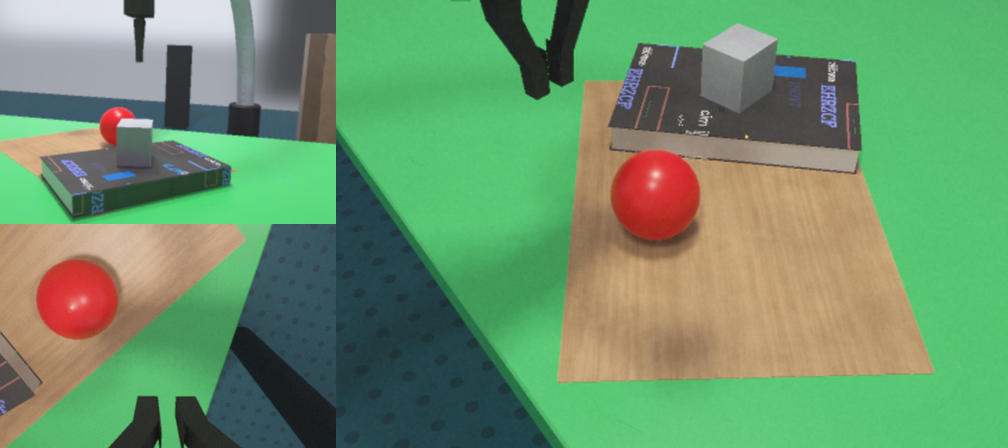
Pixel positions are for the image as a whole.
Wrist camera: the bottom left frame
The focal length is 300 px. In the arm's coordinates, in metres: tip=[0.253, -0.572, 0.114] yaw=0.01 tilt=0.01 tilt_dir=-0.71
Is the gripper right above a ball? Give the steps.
Ball: pixel (77, 299)
Where the gripper would land: (152, 320)
Gap right in the image ≈ -0.060 m
Gap up in the image ≈ 0.037 m
Image right, in the arm's axes = (cos(yaw), sin(yaw)) = (cos(0.01), sin(0.01)) = (1.000, 0.010)
Image up, in the arm's axes = (-sin(yaw), cos(yaw)) = (-0.010, 1.000)
Move = gap right × image right + gap up × image up = -0.060 × (1.000, 0.010) + 0.037 × (-0.010, 1.000) = (-0.060, 0.036) m
Goal = tip + move = (0.253, -0.572) + (-0.060, 0.036) = (0.193, -0.536) m
Length of the move = √((-0.060)² + 0.036²) = 0.070 m
Lined up (within 0.02 m)? 0.070 ≥ 0.02, so no
